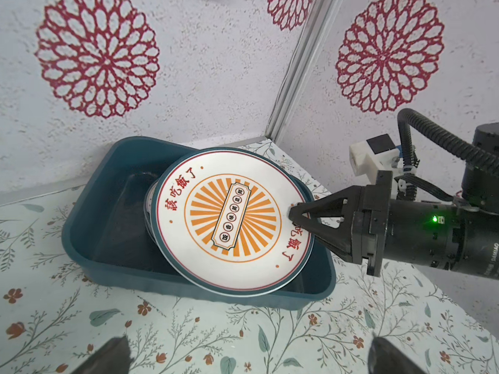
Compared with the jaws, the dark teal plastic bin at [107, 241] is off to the left.
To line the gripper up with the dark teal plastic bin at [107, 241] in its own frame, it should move 194 mm to the left and 112 mm down.
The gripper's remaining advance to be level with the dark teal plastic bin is 240 mm.
